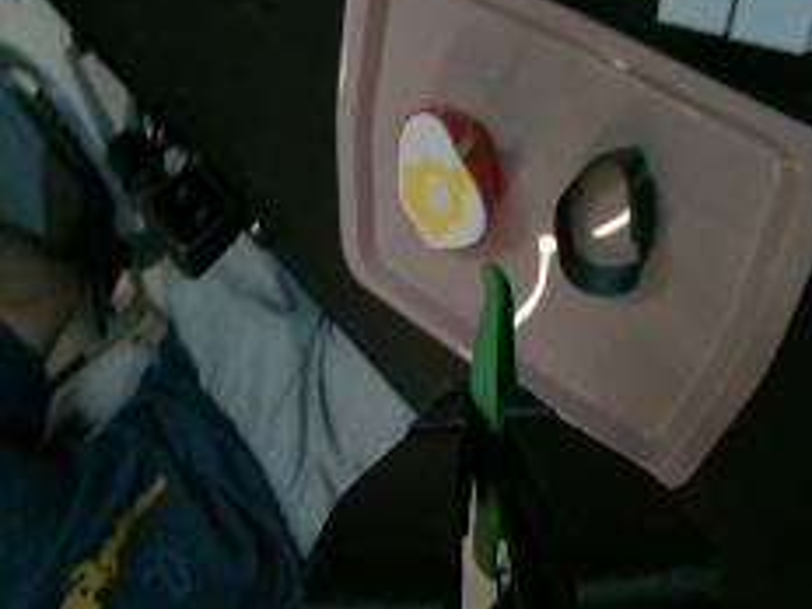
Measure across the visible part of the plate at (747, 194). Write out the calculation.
Physical size ≈ 22.7 cm
Edges: (340, 107), (785, 329)
Apparent size = √((785 - 340)² + (329 - 107)²) = 497 px
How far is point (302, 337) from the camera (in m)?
0.618
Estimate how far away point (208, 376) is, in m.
0.685
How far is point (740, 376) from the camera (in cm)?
23.8
